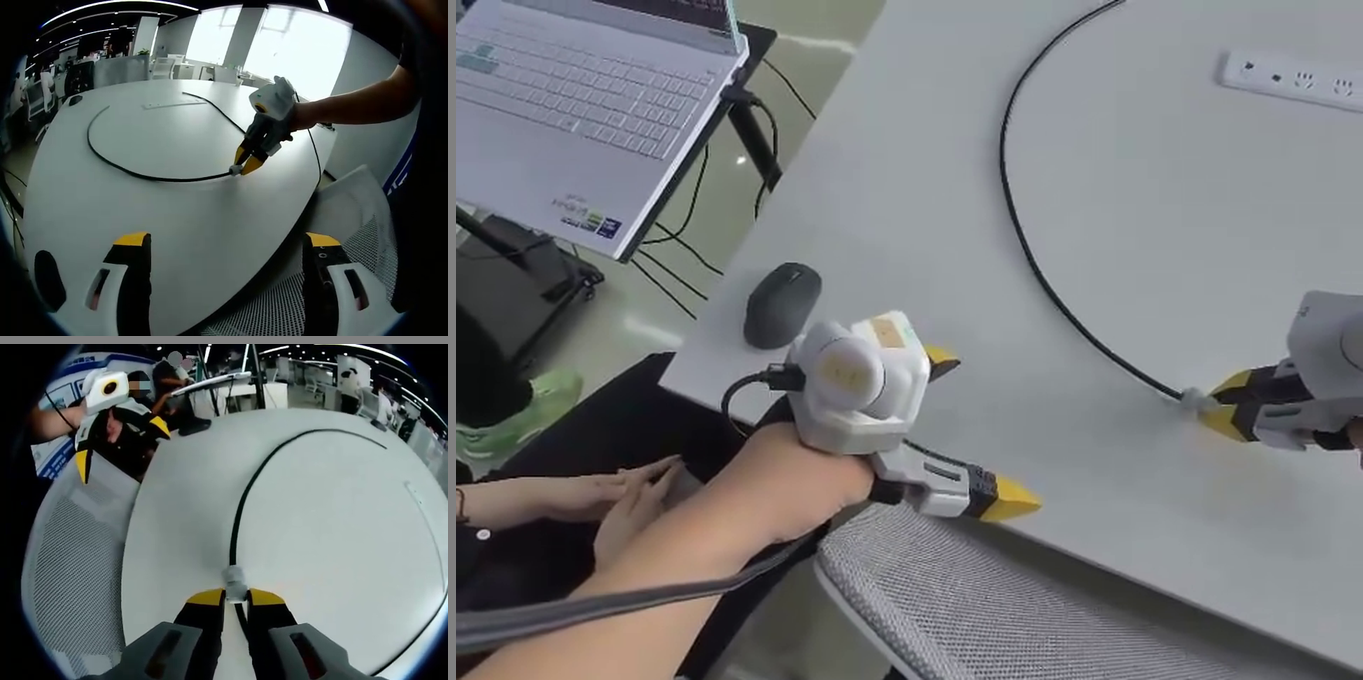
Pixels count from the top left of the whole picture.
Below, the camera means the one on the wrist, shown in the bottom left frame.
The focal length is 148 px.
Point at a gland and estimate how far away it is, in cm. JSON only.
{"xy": [234, 582], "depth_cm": 10.9}
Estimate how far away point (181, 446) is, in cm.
32.5
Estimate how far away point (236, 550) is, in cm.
15.4
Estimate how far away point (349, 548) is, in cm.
12.7
